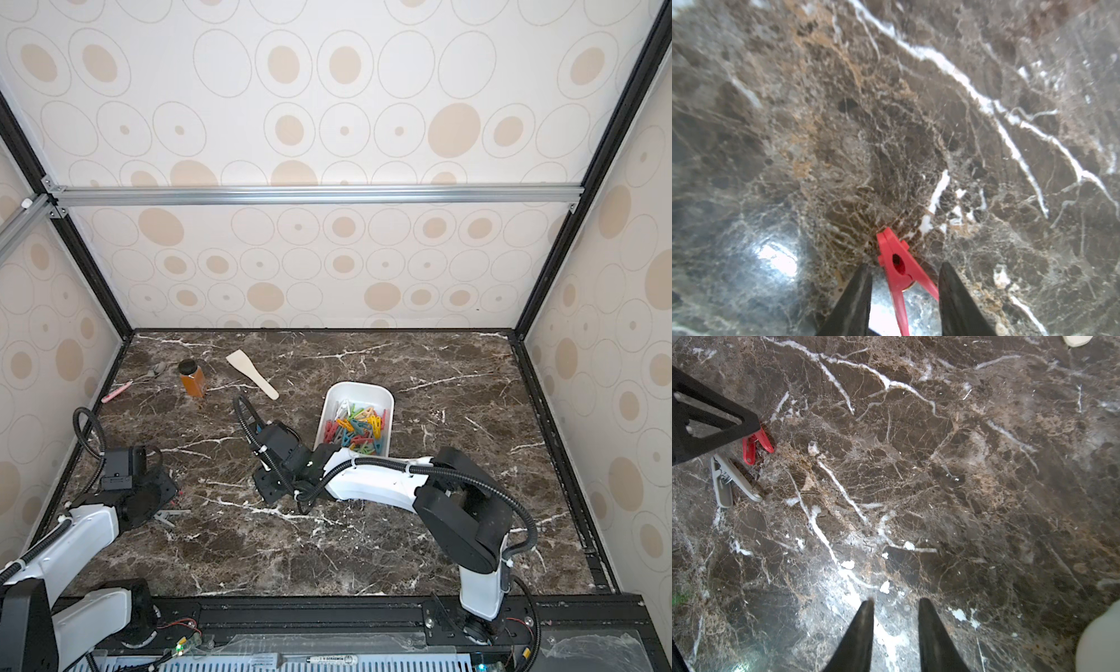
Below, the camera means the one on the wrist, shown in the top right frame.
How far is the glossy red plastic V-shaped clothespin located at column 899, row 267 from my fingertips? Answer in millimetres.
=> The glossy red plastic V-shaped clothespin located at column 899, row 267 is 8 millimetres away.
